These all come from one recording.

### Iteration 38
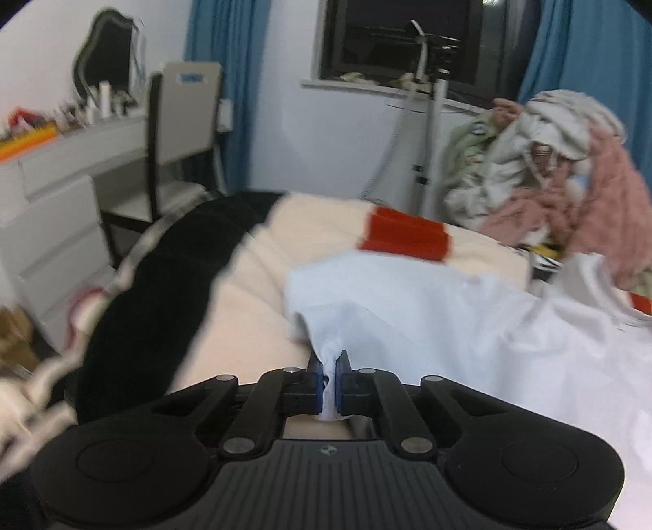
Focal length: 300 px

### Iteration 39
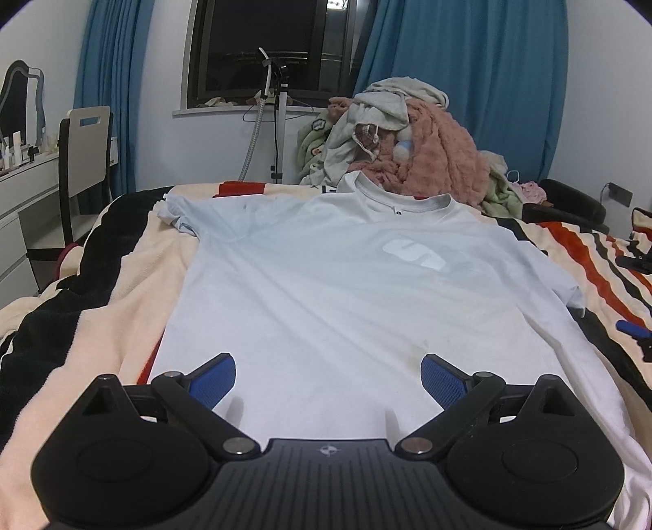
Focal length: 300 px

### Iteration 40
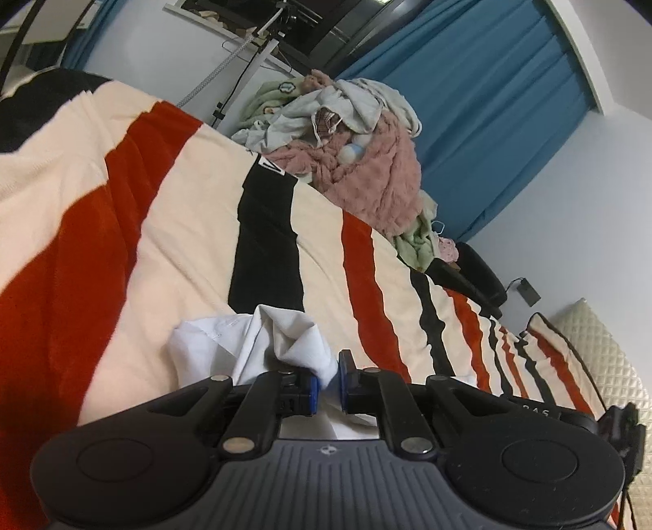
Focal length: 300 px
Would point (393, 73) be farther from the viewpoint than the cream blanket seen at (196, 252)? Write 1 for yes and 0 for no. 1
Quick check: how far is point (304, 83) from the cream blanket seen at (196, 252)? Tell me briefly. Just about 45.2 inches.
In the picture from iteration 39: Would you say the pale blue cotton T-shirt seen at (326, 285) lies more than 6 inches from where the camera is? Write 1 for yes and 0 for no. 1
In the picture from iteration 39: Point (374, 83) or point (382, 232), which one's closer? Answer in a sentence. That would be point (382, 232).
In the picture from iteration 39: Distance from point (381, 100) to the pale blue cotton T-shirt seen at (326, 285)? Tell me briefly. 44.4 inches
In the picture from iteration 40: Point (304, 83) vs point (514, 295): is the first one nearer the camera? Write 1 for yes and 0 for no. 1
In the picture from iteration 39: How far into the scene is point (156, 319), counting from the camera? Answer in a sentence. It's about 9.3 inches away.
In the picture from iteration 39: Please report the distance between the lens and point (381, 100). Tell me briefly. Maybe 44.0 inches.
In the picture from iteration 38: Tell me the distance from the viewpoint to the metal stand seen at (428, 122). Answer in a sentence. It's 37.3 inches away.
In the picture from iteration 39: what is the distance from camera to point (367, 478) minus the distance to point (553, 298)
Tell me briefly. Approximately -13.1 inches.
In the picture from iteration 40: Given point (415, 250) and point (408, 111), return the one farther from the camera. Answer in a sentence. Point (415, 250) is more distant.
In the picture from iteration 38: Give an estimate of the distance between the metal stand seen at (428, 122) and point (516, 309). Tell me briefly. Roughly 38.0 inches in a straight line.
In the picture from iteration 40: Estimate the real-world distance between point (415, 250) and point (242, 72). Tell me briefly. Approximately 46.5 inches.
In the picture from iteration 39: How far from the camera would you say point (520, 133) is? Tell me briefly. 59.9 inches, roughly.
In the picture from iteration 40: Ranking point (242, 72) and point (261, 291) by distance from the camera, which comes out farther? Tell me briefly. Looks like point (242, 72).
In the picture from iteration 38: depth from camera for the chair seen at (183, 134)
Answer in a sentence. The camera is 35.1 inches from the chair seen at (183, 134).
